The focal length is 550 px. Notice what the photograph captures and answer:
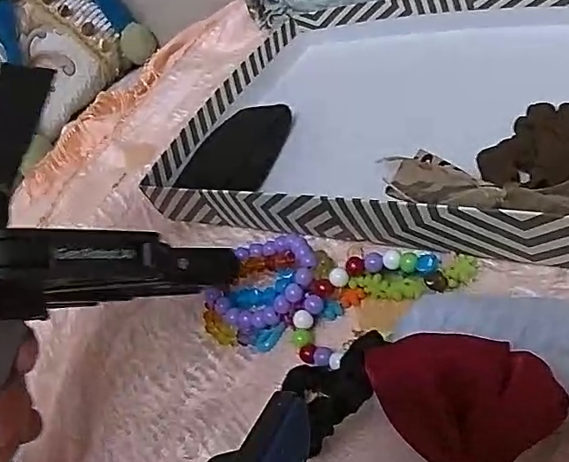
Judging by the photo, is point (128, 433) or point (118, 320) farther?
point (118, 320)

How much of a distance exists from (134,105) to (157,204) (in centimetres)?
34.4

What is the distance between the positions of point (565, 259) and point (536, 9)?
0.772 ft

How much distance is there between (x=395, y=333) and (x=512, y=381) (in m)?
0.07

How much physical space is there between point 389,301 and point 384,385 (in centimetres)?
9.3

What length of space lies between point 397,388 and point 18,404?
163 mm

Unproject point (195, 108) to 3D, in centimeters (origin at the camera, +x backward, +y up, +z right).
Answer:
(-56.6, 12.7, -9.9)

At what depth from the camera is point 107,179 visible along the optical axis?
557mm

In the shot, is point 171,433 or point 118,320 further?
point 118,320

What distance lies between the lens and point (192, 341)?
30.9 centimetres

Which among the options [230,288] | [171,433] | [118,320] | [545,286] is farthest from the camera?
[118,320]

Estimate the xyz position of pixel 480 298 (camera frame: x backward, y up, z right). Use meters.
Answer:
(-0.187, -0.025, 0.070)

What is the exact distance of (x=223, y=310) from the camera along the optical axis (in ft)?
0.99

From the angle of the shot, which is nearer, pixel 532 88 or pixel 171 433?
pixel 171 433

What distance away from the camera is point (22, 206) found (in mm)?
660

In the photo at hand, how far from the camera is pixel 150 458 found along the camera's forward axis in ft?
0.87

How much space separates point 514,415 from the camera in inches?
5.34

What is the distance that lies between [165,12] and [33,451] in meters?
0.74

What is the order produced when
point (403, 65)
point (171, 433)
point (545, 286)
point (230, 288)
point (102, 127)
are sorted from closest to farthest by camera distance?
1. point (545, 286)
2. point (171, 433)
3. point (230, 288)
4. point (403, 65)
5. point (102, 127)

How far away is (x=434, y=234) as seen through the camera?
250 millimetres

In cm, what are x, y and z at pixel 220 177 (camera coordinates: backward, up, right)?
(-36.2, 3.5, -4.3)

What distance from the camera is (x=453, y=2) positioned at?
1.284 ft

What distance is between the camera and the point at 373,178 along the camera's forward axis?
1.074ft
